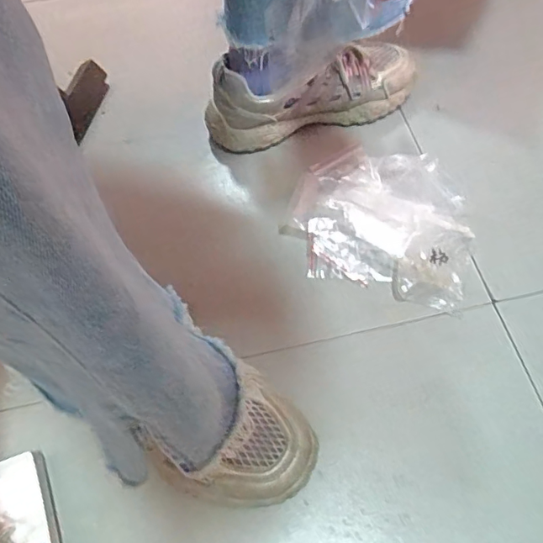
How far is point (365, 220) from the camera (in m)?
0.467
